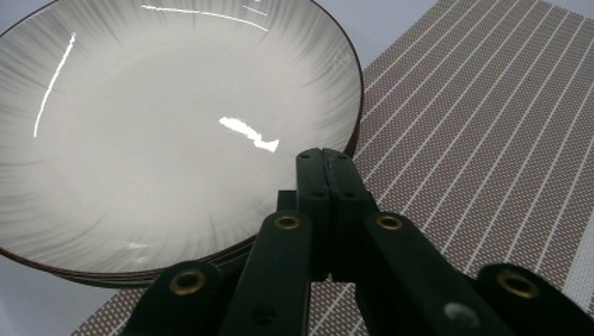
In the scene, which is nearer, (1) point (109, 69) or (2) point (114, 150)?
(2) point (114, 150)

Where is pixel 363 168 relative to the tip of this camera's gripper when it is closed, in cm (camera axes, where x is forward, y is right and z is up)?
(5.9, 2.9, 0.6)

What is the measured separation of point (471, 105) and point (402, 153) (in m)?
0.064

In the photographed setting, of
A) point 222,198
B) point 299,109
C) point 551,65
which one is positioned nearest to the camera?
point 222,198

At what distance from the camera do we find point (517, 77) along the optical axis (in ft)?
0.695

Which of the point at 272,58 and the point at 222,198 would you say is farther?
the point at 272,58

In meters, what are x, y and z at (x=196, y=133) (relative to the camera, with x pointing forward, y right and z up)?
(0.174, -0.057, 0.019)

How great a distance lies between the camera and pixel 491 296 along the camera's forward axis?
0.175ft

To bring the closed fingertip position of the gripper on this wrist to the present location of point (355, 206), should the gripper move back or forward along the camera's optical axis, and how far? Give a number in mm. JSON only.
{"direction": "back", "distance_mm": 37}

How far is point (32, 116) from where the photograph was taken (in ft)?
0.531

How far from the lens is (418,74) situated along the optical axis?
211 mm

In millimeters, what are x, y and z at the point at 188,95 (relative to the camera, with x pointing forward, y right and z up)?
(186, -66, 44)

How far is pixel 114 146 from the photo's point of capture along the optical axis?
6.59 inches

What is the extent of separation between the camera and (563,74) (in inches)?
8.42

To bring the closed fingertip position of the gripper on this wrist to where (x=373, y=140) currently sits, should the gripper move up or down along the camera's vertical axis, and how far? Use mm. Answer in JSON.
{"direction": "up", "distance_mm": 23}

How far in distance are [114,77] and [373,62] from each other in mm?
171

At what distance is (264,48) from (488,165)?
0.494 feet

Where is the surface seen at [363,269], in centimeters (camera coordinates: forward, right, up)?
(7.1, 1.6, -2.4)

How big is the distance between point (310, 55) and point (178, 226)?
4.64 inches

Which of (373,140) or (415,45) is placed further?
(415,45)

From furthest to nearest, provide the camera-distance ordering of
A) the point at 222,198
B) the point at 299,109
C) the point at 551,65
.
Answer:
the point at 551,65 > the point at 299,109 > the point at 222,198

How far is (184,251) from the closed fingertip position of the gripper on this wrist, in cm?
6.5

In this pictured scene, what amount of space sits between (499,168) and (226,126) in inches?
6.24

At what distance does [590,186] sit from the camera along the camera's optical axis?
0.167 metres

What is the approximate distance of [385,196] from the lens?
0.162 meters

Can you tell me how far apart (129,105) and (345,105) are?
0.417 feet

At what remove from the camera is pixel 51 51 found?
0.168 meters
